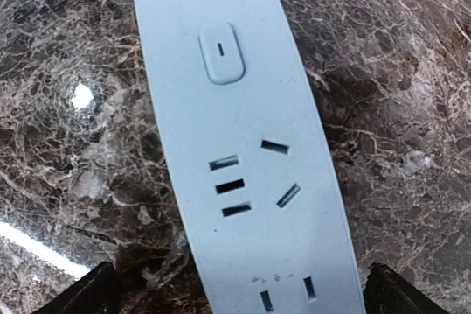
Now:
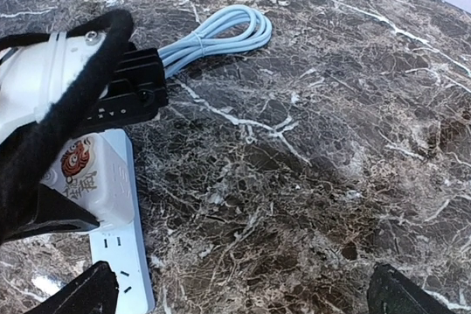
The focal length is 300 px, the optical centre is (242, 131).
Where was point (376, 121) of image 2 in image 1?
[447, 1]
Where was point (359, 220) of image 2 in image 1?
[426, 220]
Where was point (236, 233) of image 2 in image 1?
[145, 270]
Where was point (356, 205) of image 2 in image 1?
[423, 187]
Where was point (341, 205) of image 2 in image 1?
[394, 188]
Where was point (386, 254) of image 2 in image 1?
[461, 281]
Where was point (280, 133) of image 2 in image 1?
hidden
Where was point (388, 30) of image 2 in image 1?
out of view
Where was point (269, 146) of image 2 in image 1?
hidden
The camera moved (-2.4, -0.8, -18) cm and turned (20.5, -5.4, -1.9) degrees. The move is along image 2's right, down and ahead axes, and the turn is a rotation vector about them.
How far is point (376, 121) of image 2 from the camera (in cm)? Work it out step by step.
Match in image 1: (447, 1)
Lens distortion: too large to triangulate
Estimated depth ≈ 31.0 cm
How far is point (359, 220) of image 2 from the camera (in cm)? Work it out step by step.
Match in image 1: (426, 220)
Lens distortion: too large to triangulate
Estimated depth ≈ 26.0 cm
